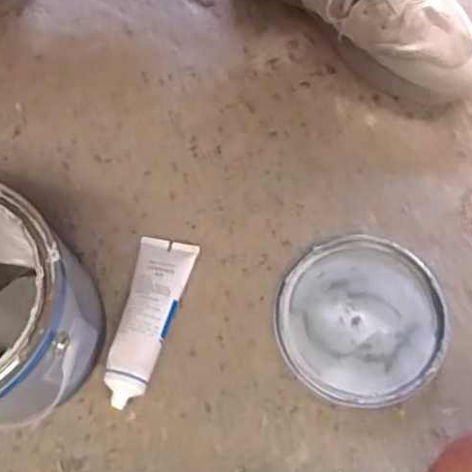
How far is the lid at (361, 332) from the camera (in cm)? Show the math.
Edge pixels: (360, 234), (360, 409)
True span: about 15.0 cm
Span in the image = 409 - 234 = 175 px
Focal length: about 620 px
Distance from the camera = focal length * true span / span in the image = 620 * 15.0 / 175 = 53.1 cm
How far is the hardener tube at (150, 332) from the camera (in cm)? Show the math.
Edge pixels: (169, 240), (120, 410)
True span: about 15.0 cm
Span in the image = sqrt((169 - 120)^2 + (410 - 240)^2) = 177 px
Distance from the camera = focal length * true span / span in the image = 620 * 15.0 / 177 = 52.5 cm
